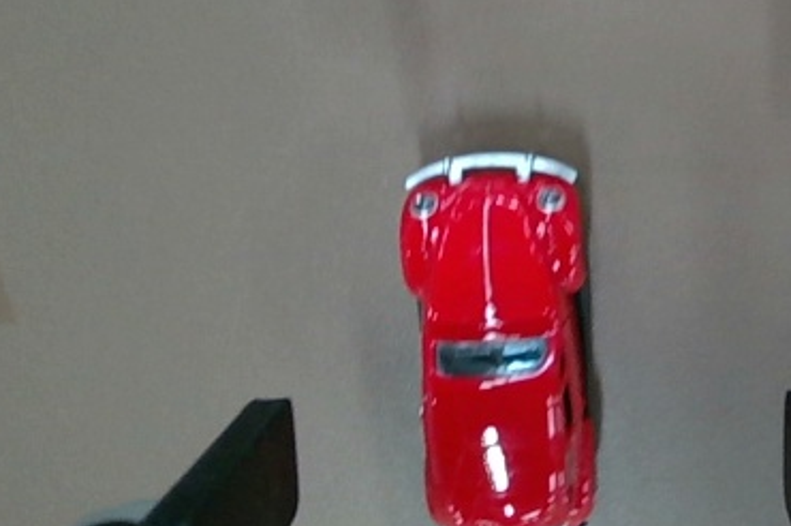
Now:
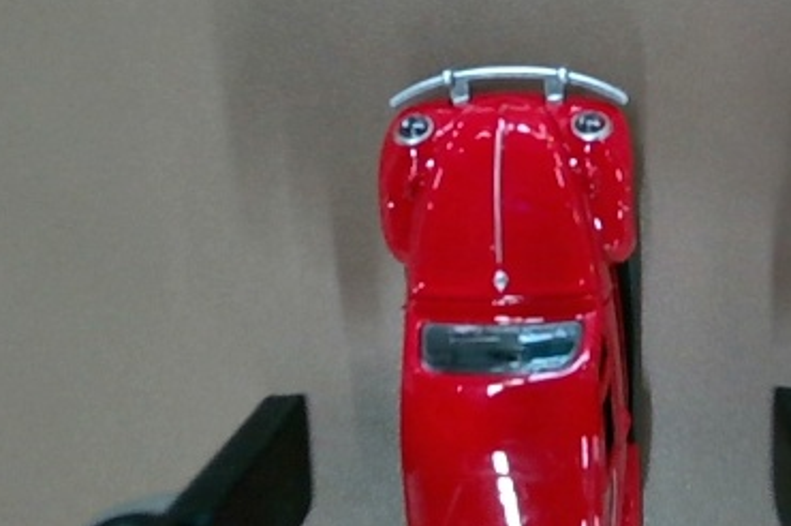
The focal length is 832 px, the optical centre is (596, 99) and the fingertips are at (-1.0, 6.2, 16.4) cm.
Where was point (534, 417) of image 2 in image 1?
[514, 405]
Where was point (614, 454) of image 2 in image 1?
[573, 427]
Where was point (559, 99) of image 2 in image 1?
[527, 179]
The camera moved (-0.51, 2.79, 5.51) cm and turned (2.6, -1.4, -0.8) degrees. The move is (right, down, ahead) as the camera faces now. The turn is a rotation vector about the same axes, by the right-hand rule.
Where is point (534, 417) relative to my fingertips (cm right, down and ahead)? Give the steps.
Match in image 1: (514, 405)
Lens distortion: small
Corrected for the turn = (514, 405) rotated by (-2.6, 1.4, 0.8) degrees = (529, 447)
Parallax in y = 447 - 417 = 30 px
Pixels from centre = 447 - 99 = 348 px
Depth = (focal length * move down - pixels from centre * move ahead) / parallax = (832 * 2.79 - 348 * 5.51) / 30 = (2321.28 - 1917.48) / 30 = 403.8 / 30 = 13.5 cm
Right of the camera = (x - centre x) * depth / focal length = (534 - 596) * 13.5 / 832 = -1.0 cm
Down from the camera = (y - centre y) * depth / focal length = (417 - 99) * 13.5 / 832 = 5.2 cm
Offset = (right, down, depth) - fingertips = (-1.0, 5.2, 13.5) - (-1.0, 6.2, 16.4) = (0.0, -1.0, -2.9) cm
Is that point where the fingertips would close? maybe
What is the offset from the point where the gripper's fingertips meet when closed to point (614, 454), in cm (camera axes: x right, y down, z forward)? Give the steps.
Match in image 1: (573, 427)
Lens distortion: small
Corrected for the turn = (573, 427) rotated by (-2.6, 1.4, 0.8) degrees = (588, 471)
Parallax in x = 588 - 614 = -26 px
Pixels from centre = 588 - 596 = -8 px
Depth = (focal length * move right - pixels from centre * move ahead) / parallax = (832 * (-0.51) - (-8) * 5.51) / (-26) = (-424.32 - (-44.08)) / (-26) = -380.24 / (-26) = 14.6 cm
Right of the camera = (x - centre x) * depth / focal length = (614 - 596) * 14.6 / 832 = 0.3 cm
Down from the camera = (y - centre y) * depth / focal length = (454 - 99) * 14.6 / 832 = 6.2 cm
Offset = (right, down, depth) - fingertips = (0.3, 6.2, 14.6) - (-1.0, 6.2, 16.4) = (1.3, 0.0, -1.8) cm
Is that point where the fingertips would close? yes
